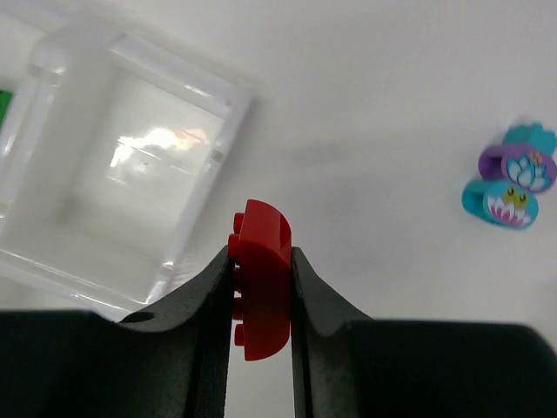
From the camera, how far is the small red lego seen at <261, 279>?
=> 124 mm.
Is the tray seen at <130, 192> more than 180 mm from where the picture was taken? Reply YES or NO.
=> YES.
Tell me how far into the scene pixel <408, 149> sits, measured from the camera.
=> 330 mm.
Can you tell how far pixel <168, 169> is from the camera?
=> 301 mm.
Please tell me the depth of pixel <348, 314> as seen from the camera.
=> 78 mm.
